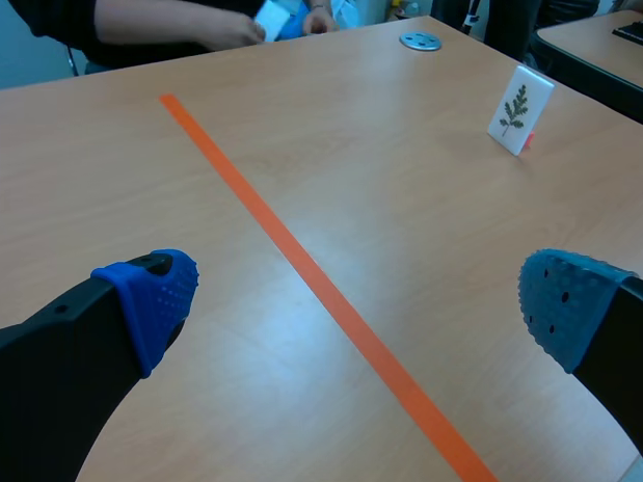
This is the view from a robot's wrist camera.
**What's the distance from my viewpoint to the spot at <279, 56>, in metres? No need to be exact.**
Approximately 0.59 m.

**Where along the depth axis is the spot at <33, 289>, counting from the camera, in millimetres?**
315 mm.

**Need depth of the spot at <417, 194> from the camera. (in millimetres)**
Somewhere near 426 mm.

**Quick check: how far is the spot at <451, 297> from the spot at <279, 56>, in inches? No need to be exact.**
Roughly 17 in in a straight line.

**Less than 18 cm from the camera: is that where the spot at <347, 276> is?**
No

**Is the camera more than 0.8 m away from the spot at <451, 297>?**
No

